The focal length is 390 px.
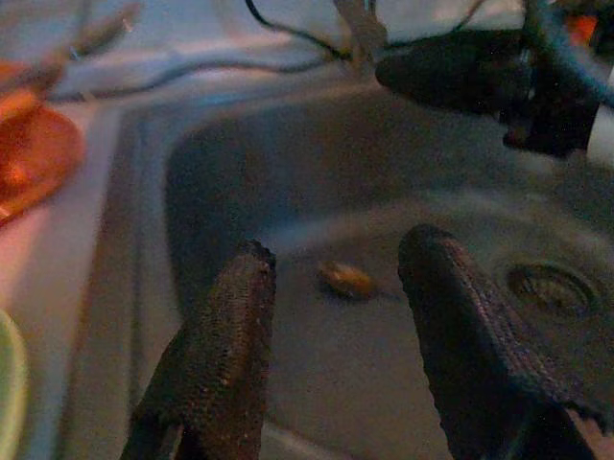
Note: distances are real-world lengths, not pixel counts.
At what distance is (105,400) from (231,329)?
3.54 inches

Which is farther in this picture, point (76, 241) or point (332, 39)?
point (332, 39)

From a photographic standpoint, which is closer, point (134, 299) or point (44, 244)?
point (134, 299)

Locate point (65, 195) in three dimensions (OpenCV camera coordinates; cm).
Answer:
(-15.2, -2.3, 24.1)

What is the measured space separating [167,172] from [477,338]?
248mm

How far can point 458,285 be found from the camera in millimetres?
73

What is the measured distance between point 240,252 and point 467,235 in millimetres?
439

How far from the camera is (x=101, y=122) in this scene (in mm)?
333

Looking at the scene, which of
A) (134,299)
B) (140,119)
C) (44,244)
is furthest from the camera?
(140,119)

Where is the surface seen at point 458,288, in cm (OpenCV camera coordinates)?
(2.8, 1.1, 7.2)

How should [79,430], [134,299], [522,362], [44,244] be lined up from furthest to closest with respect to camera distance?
[44,244] > [134,299] > [79,430] > [522,362]

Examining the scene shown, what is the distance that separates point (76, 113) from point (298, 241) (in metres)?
0.25

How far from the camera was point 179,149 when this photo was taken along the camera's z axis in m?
0.31

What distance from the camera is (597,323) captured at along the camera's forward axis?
1.263 ft

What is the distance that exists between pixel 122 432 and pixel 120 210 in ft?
0.46

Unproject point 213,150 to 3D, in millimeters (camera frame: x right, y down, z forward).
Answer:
(-84, -73, 344)

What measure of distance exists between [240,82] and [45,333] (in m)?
0.31

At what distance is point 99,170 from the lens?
0.27m

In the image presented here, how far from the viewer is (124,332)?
15.0 centimetres

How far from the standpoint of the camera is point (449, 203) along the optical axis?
1.638 feet

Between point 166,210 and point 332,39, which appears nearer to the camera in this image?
point 166,210

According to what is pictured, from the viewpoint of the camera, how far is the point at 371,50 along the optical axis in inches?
15.69

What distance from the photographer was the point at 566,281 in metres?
0.42
